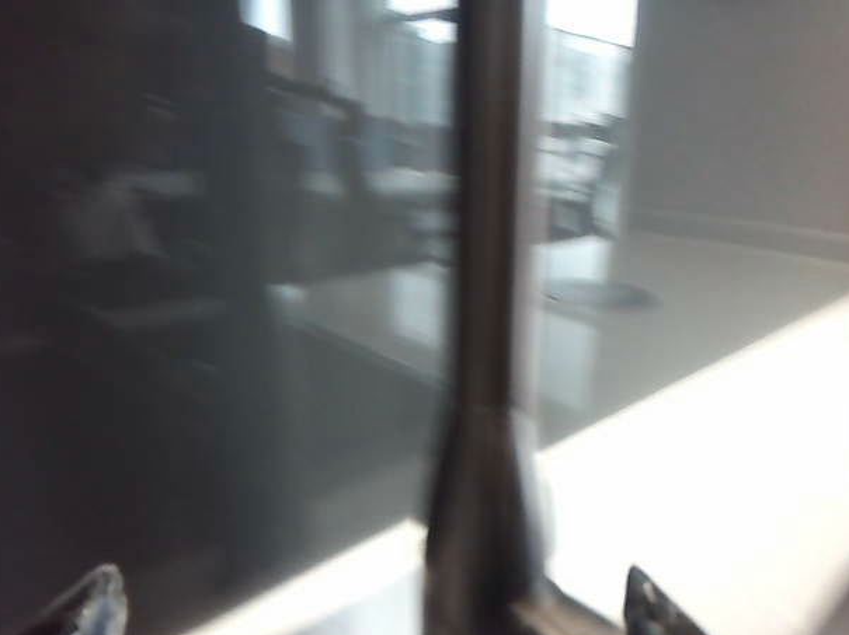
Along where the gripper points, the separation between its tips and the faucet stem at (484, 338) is 9 cm.
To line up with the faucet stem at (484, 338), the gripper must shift right.
